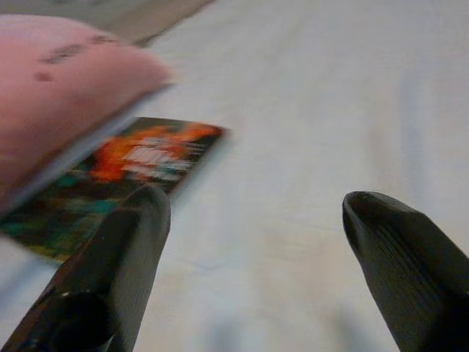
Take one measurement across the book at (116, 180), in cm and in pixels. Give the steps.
Actual span ≈ 20.6 cm
Edges: (21, 244), (203, 124)
Apparent span = √((203 - 21)² + (244 - 124)²) = 218 px
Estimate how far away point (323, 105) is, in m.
0.36
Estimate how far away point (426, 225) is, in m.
0.07
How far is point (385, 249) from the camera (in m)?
0.07
